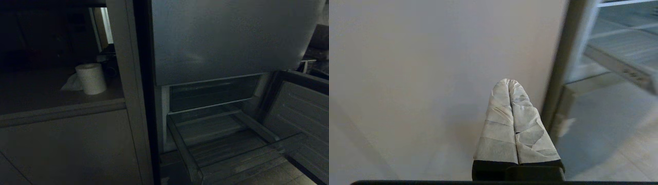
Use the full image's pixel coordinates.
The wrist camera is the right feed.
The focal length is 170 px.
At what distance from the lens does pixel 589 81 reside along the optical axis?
0.52m

